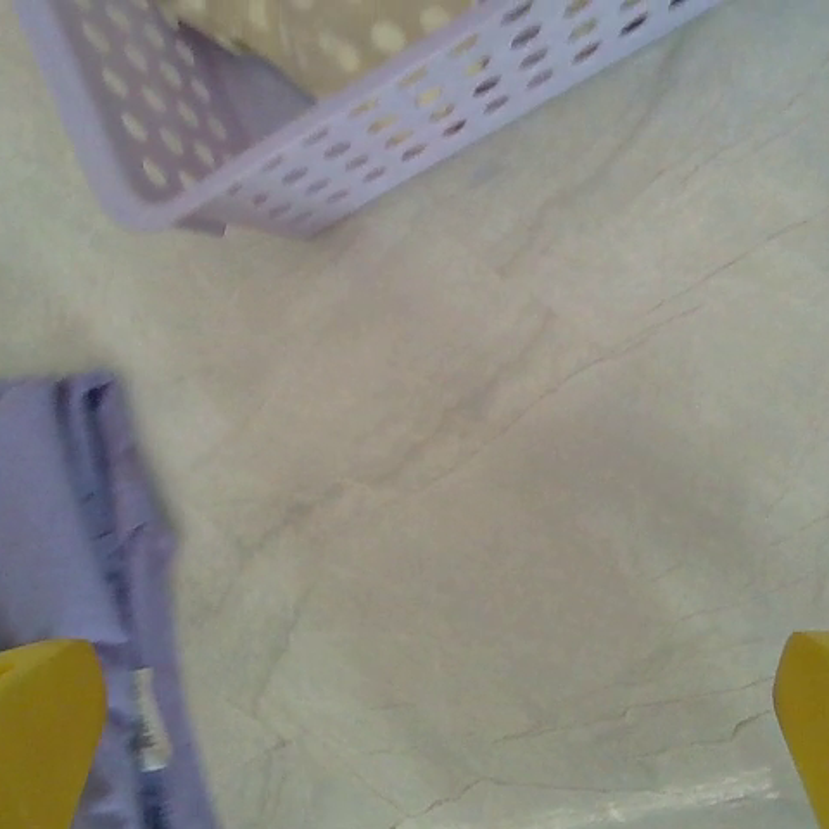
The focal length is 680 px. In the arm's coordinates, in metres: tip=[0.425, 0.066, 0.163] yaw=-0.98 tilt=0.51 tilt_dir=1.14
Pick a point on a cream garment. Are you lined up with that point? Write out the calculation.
Cream garment: at (323, 44)
Spot straight below the gripper: (555, 505)
Offset right in the image ≈ -0.072 m
Offset up in the image ≈ 0.155 m
Image right, in the arm's axes = (cos(yaw), sin(yaw)) = (cos(-0.98), sin(-0.98)) = (0.557, -0.830)
Image up, in the arm's axes = (-sin(yaw), cos(yaw)) = (0.830, 0.557)
Move = offset right × image right + offset up × image up = -0.072 × (0.557, -0.830) + 0.155 × (0.830, 0.557) = (0.089, 0.146) m
Target = tip + move = (0.425, 0.066) + (0.089, 0.146) = (0.514, 0.212) m
Length of the move = √(0.089² + 0.146²) = 0.171 m
Lined up (within 0.02 m)? 0.171 ≥ 0.02, so no
